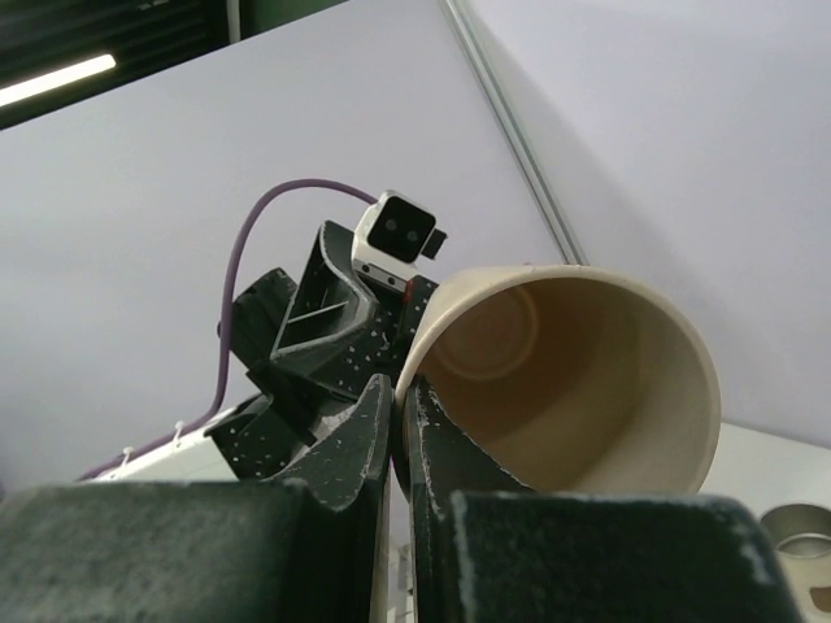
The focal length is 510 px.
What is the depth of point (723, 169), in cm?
63.0
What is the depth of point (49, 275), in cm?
74.7
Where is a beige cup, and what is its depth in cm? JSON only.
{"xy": [566, 369], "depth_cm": 20.0}
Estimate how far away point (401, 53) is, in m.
0.894
